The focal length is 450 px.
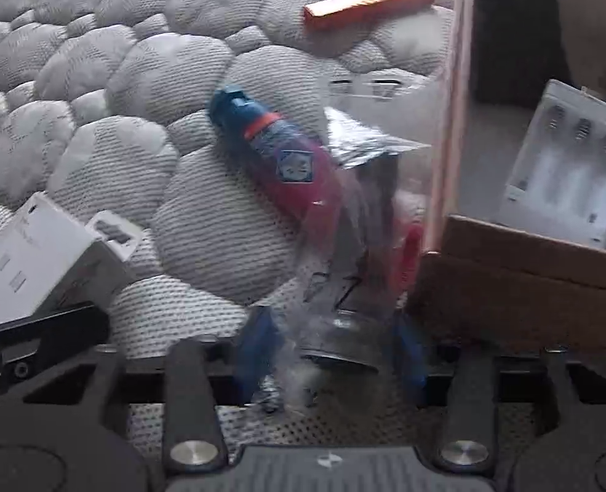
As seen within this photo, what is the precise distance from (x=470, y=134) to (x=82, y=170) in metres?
0.191

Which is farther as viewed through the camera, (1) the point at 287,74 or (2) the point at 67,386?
(1) the point at 287,74

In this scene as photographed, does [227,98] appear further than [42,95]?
No

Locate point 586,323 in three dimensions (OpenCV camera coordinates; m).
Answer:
(0.094, 0.028, 0.130)

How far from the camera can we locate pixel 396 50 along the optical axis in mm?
229

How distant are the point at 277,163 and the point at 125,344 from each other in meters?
0.096

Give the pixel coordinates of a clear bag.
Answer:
(354, 262)

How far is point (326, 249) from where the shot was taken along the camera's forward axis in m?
0.170

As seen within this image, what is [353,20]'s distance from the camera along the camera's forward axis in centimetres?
24.1

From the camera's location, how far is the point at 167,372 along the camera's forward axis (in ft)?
0.272

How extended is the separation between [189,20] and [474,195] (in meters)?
0.204

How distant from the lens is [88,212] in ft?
0.654

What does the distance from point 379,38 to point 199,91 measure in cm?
10.4

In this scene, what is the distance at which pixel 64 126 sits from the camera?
225 millimetres

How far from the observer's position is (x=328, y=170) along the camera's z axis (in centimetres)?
18.1

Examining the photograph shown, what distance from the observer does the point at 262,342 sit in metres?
0.107

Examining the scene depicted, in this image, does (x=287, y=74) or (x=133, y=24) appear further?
(x=133, y=24)

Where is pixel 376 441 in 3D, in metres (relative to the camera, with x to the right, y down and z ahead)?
(0.024, 0.068, 0.147)
